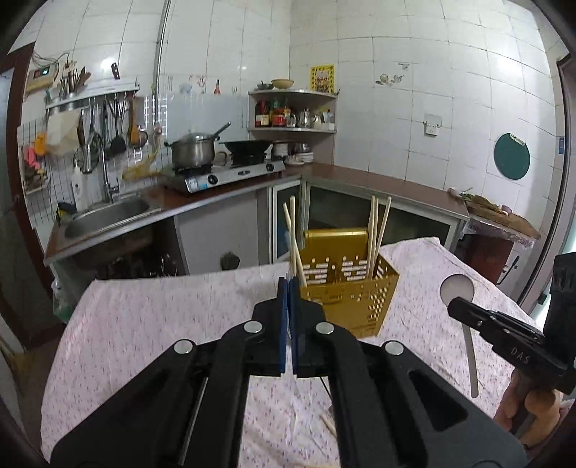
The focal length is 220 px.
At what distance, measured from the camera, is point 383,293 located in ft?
0.98

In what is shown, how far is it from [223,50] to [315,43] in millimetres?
915

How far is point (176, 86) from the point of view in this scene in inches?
43.67

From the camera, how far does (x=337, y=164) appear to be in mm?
1915

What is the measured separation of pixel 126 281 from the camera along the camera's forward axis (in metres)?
0.42

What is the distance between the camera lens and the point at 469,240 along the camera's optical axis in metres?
1.23

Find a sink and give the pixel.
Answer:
(108, 212)

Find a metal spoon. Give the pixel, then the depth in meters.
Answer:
(459, 292), 0.171 meters

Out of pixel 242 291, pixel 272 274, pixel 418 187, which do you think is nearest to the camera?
pixel 242 291

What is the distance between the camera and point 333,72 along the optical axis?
1.60 m

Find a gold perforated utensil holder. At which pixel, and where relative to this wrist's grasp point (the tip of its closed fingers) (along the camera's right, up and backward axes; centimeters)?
[351,288], offset (8.5, -4.4, -15.1)

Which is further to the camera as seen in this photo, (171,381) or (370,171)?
(370,171)

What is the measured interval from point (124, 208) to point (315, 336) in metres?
1.13

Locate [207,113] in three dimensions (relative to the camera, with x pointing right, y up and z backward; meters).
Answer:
(-0.583, 0.846, -1.388)

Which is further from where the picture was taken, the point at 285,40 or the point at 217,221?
the point at 285,40

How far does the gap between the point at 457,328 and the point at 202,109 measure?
69.01 inches

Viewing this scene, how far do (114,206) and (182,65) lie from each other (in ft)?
3.36

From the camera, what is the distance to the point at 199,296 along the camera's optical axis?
1.352 ft

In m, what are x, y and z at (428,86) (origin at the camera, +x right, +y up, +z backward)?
(1.065, 1.083, -1.171)

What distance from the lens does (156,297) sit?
15.41 inches
